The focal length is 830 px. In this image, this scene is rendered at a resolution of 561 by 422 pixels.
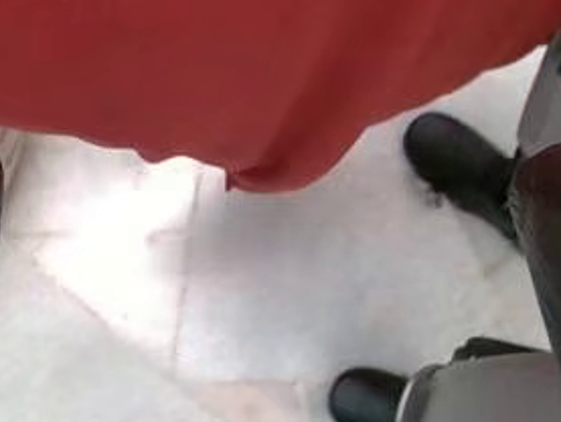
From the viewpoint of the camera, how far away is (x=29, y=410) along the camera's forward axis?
70.6 cm

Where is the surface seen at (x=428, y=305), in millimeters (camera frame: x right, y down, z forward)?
(123, 78, 726)

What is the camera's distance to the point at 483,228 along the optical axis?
0.74 metres

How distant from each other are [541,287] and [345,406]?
0.61m

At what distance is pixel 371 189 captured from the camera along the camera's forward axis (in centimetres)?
73.5

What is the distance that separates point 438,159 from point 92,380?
35.4 centimetres

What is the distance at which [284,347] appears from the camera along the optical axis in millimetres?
715

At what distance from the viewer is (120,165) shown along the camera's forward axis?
2.401 ft

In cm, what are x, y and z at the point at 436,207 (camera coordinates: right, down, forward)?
(13.4, -0.4, 73.5)

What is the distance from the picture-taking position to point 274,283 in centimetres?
72.2

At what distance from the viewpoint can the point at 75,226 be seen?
72.5 cm

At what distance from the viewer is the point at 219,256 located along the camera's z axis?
2.374 ft

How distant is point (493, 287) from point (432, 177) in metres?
0.11

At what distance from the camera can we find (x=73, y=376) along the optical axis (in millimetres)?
710

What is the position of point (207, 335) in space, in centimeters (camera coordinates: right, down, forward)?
(-6.4, 10.5, 71.6)
